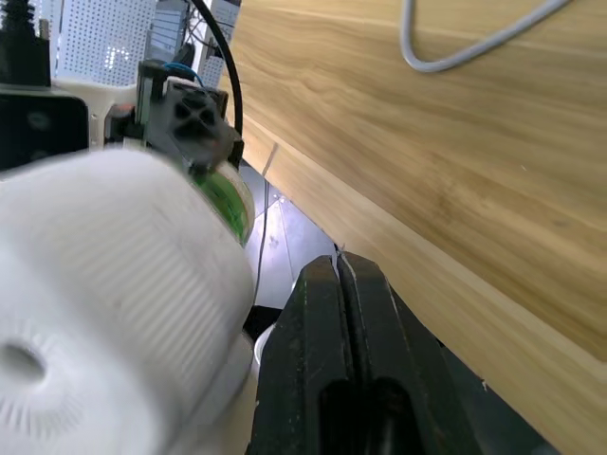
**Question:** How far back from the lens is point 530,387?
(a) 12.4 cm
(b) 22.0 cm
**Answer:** b

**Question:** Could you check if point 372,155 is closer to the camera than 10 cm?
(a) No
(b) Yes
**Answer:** a

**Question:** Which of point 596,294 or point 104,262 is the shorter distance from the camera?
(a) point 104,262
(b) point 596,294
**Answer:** a

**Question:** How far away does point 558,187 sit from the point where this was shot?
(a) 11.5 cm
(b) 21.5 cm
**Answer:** b

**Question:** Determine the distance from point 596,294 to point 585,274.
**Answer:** 1.1 cm

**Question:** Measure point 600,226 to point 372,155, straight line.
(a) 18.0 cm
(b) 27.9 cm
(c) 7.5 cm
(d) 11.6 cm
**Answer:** a

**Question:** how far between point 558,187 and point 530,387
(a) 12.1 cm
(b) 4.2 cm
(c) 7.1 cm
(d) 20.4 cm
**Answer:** a

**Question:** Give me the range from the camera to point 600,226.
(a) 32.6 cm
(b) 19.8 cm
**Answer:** b

